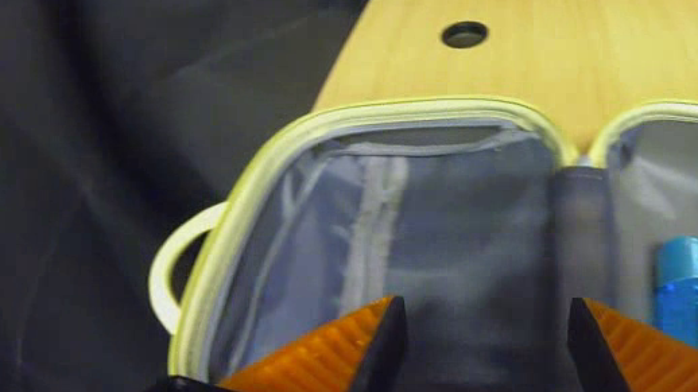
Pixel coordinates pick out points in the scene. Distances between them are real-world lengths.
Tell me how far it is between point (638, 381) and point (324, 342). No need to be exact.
86 mm.

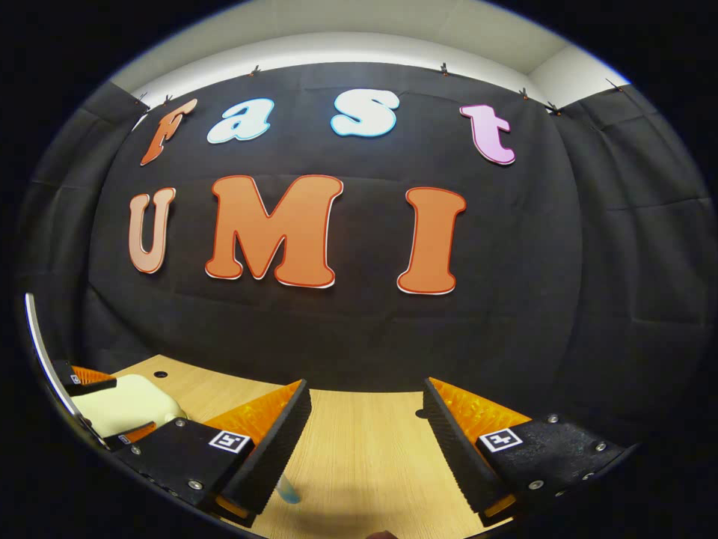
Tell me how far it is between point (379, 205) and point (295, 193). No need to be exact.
215 mm.

